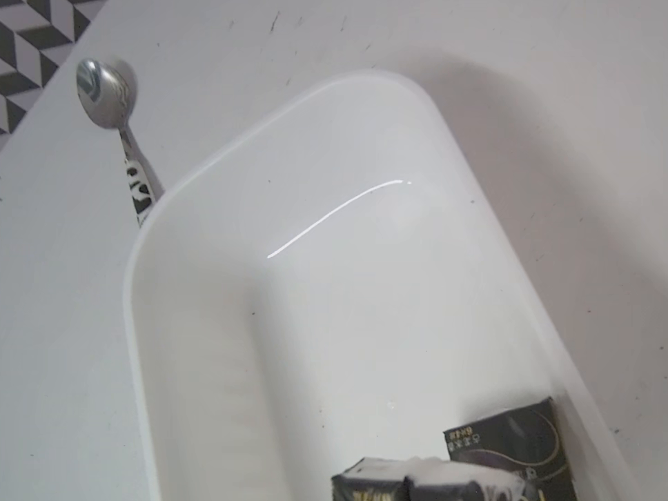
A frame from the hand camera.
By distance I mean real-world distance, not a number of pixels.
Q1. How far are pixel (x=343, y=298) and pixel (x=114, y=268) from each other? Reply in plain English.
A1. Close to 182 mm.

Q2. What's the as-the-crow-flies distance from pixel (x=181, y=209) to pixel (x=577, y=28)? Reply in plain English.
A2. I get 225 mm.

Q3. What distance is pixel (x=114, y=268) from the camera at? Reply in plain English.
A3. Roughly 348 mm.

Q4. Judging from the image, how far is pixel (x=268, y=390) from pixel (x=487, y=418)? Reply in plain English.
A4. Straight line: 122 mm.

Q5. Give me the depth of pixel (x=487, y=418). Reply in plain English.
A5. Approximately 177 mm.

Q6. Would pixel (x=577, y=28) be more than 100 mm from the camera in this shot?
A6. Yes.

Q7. Work out how far pixel (x=343, y=298) is from the camera's viewpoint. Reply in plain English.
A7. The camera is 248 mm from pixel (x=343, y=298).

Q8. What distance is pixel (x=181, y=209) from the camera at? Reply in plain English.
A8. Close to 256 mm.

